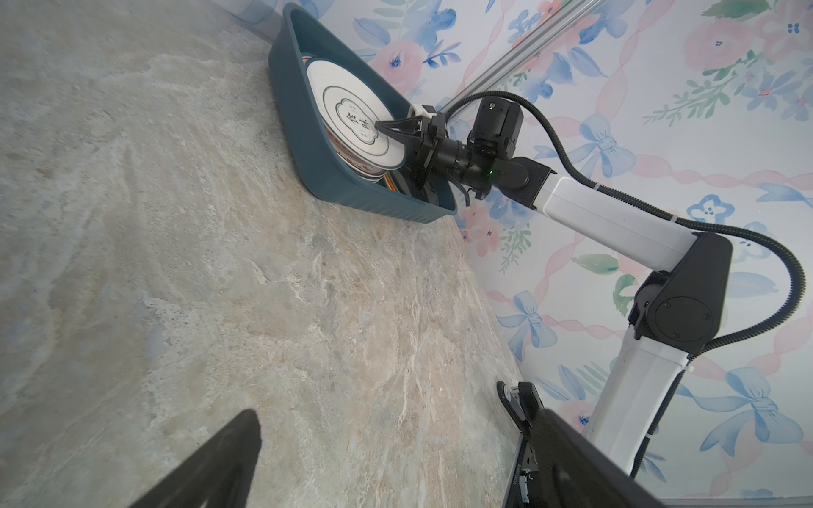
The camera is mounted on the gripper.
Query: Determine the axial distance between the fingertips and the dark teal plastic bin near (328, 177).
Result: 26.5cm in the pointing direction.
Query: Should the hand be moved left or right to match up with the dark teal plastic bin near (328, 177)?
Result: That's left.
